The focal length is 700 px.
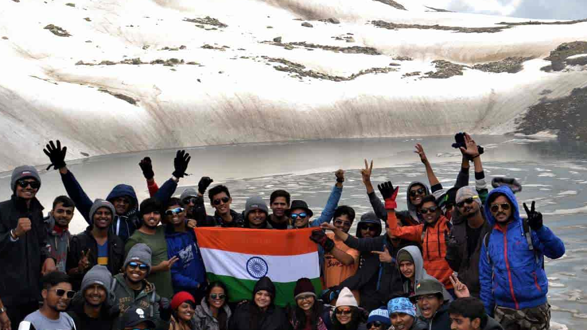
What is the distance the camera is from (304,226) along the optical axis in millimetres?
8088

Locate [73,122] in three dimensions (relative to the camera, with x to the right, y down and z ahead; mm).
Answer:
(-13199, -2549, 43839)

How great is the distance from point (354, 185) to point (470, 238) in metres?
19.0

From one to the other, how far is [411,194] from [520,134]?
43086 mm

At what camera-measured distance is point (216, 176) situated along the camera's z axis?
29199 millimetres

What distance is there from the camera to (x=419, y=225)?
7735 millimetres

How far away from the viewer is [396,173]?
28385 millimetres

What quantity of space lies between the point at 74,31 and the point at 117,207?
71160 millimetres

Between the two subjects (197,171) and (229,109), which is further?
(229,109)

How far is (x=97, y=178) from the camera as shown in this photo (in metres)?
29.0

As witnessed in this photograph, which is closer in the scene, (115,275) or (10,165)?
(115,275)

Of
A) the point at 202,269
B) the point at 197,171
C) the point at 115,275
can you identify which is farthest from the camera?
the point at 197,171

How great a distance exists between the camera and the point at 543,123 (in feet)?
160

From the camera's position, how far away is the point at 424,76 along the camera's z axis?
60.9 m

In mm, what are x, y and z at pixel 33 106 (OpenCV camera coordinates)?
(-15341, -3453, 43363)

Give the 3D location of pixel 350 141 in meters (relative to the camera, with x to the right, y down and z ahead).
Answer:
(3.99, -1.61, 49.39)

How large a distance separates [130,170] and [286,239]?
25621mm

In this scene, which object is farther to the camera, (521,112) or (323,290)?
(521,112)

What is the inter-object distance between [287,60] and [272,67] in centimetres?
419

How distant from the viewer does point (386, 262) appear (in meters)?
7.12

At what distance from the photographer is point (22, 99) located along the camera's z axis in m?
43.3

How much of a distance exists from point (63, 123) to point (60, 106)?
6.28 ft

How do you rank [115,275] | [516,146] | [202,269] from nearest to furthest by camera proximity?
[115,275]
[202,269]
[516,146]
